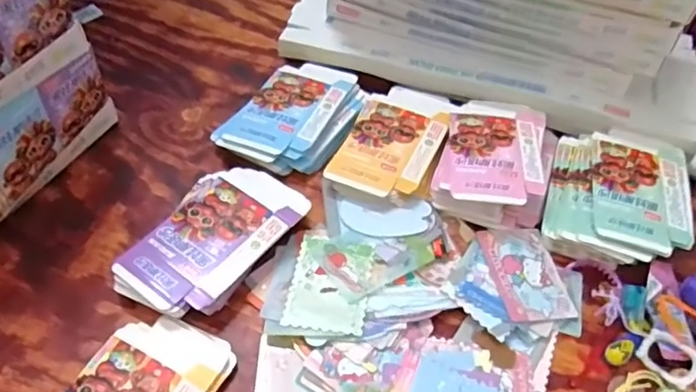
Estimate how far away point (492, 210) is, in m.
0.516
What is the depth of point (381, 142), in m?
0.541
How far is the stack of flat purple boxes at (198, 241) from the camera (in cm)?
46.7
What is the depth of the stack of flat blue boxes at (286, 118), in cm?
56.8
